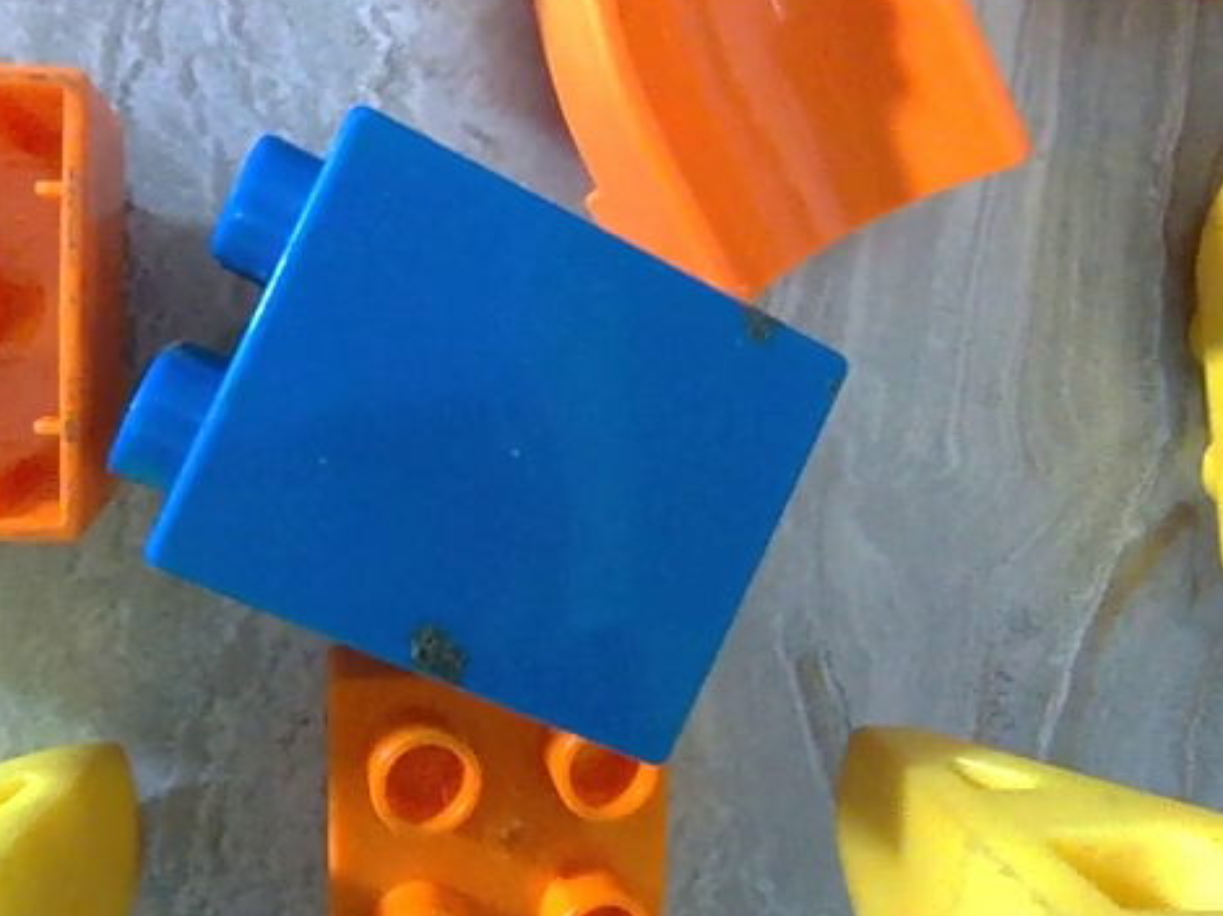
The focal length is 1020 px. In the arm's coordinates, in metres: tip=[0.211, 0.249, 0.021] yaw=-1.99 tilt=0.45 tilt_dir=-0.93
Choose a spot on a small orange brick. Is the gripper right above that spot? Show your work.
Small orange brick: at (500, 880)
Spot straight below the gripper: (488, 786)
Error right in the image ≈ 0.000 m
Error up in the image ≈ -0.007 m
Image right, in the arm's axes = (cos(yaw), sin(yaw)) = (cos(-1.99), sin(-1.99)) = (-0.407, -0.913)
Image up, in the arm's axes = (-sin(yaw), cos(yaw)) = (0.913, -0.407)
Move = error right * image right + error up * image up = 0.000 * (-0.407, -0.913) + (-0.007) * (0.913, -0.407) = (-0.006, 0.003) m
Goal = tip + move = (0.211, 0.249) + (-0.006, 0.003) = (0.205, 0.252) m
Distance to move = sqrt((-0.006)^2 + 0.003^2) = 0.007 m
Lined up (within 0.02 m)? 0.007 < 0.02, so yes
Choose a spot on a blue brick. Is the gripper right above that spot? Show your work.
Blue brick: at (487, 532)
Spot straight below the gripper: (488, 786)
Error right in the image ≈ -0.006 m
Error up in the image ≈ 0.029 m
Image right, in the arm's axes = (cos(yaw), sin(yaw)) = (cos(-1.99), sin(-1.99)) = (-0.407, -0.913)
Image up, in the arm's axes = (-sin(yaw), cos(yaw)) = (0.913, -0.407)
Move = error right * image right + error up * image up = -0.006 * (-0.407, -0.913) + 0.029 * (0.913, -0.407) = (0.029, -0.006) m
Goal = tip + move = (0.211, 0.249) + (0.029, -0.006) = (0.240, 0.243) m
Distance to move = sqrt(0.029^2 + (-0.006)^2) = 0.030 m
Lined up (within 0.02 m)? 0.030 >= 0.02, so no
